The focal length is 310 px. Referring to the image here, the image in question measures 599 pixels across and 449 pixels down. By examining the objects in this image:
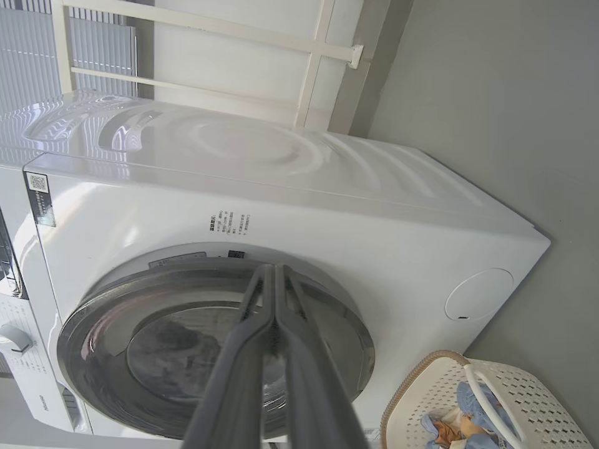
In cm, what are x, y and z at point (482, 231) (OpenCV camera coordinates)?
(22.1, 0.8, 40.0)

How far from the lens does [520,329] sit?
509mm

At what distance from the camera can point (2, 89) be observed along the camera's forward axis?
1.015 metres

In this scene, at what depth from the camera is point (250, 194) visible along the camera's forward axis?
341 millimetres

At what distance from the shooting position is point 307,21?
0.975 metres

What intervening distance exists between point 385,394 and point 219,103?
0.994m

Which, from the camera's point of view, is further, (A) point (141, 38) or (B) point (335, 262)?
(A) point (141, 38)

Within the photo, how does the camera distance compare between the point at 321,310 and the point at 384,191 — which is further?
the point at 384,191

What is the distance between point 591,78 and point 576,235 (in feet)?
0.707

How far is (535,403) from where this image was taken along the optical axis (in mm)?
388

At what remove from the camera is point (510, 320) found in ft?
1.721

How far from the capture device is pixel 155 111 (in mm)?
527

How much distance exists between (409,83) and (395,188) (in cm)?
57.3

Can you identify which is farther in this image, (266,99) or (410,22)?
(266,99)

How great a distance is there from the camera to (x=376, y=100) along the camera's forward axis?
1011 mm

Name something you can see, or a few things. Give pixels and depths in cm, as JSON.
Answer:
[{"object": "door", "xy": [114, 348], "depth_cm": 40.7}]

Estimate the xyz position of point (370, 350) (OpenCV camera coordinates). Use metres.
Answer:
(0.095, 0.170, 0.429)

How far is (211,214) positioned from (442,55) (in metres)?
0.731
